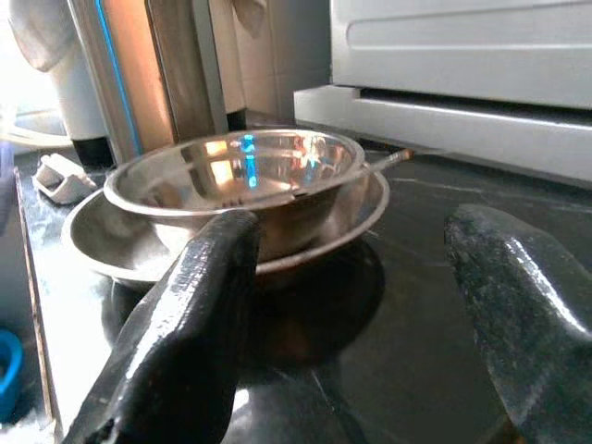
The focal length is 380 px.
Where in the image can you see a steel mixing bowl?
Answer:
(236,180)
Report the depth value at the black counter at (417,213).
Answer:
10.5 in
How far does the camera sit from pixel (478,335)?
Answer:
3.2 in
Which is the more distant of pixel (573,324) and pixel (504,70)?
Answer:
Pixel (504,70)
